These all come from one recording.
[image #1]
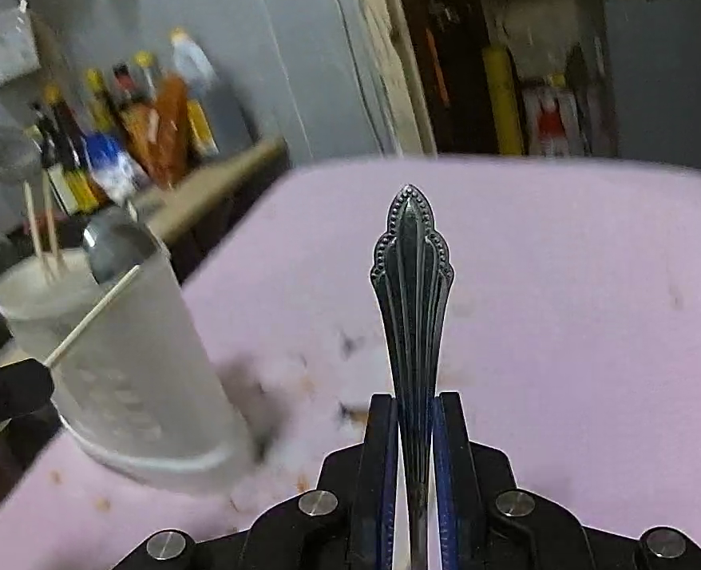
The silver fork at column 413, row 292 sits 111 mm from the camera.
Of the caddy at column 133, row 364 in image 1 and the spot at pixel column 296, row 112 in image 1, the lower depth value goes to the caddy at column 133, row 364 in image 1.
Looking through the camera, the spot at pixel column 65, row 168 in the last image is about 824 mm away.
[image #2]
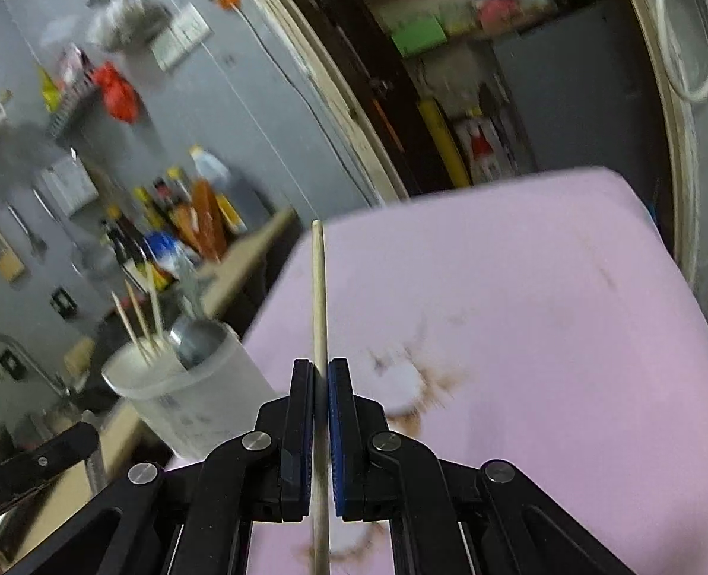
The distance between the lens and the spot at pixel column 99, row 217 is 891 mm.
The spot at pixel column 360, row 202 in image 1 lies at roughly 486 mm from the camera.
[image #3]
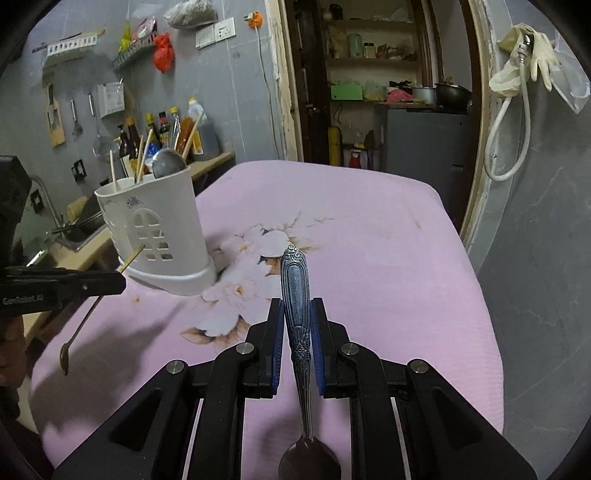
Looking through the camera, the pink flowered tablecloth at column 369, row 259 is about 244 mm away.
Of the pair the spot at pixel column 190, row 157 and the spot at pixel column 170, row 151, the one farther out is the spot at pixel column 190, row 157.
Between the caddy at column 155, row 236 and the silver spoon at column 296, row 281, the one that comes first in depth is the silver spoon.
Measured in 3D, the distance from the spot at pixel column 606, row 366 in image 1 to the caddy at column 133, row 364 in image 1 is 243 mm.
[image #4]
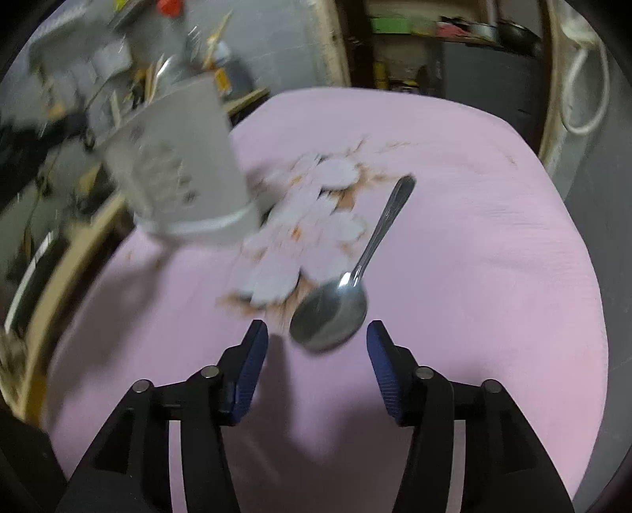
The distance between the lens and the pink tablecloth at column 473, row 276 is 126 mm.
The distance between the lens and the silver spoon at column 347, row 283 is 145 mm.
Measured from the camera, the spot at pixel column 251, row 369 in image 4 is 88 mm away.
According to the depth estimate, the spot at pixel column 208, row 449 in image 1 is 250 mm from the camera.
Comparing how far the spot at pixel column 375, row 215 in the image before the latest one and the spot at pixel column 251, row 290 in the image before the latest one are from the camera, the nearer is the spot at pixel column 251, row 290 in the image before the latest one.
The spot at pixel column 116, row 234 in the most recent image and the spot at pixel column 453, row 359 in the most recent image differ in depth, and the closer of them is the spot at pixel column 453, row 359 in the most recent image.
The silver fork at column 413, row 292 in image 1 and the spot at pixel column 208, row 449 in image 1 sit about 188 mm from each other.
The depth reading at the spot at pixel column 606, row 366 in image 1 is 238 mm.
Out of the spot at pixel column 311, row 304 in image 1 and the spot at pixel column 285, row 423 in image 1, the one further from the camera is the spot at pixel column 311, row 304 in image 1.
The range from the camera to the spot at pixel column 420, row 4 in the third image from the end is 1448 mm.
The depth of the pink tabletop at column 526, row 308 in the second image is 279 mm.
